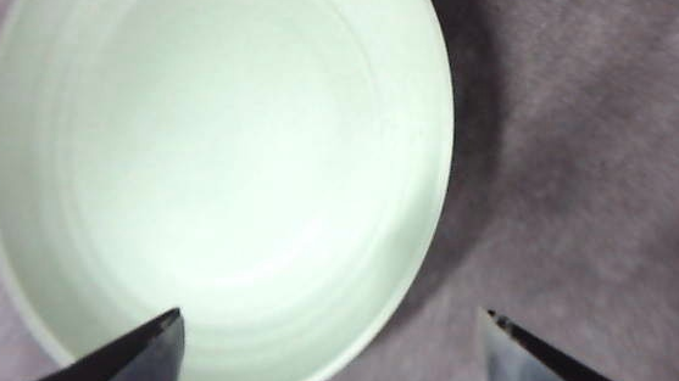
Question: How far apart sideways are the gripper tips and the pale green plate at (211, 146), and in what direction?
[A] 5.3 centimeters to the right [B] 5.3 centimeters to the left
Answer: B

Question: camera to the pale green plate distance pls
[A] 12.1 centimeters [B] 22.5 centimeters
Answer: B

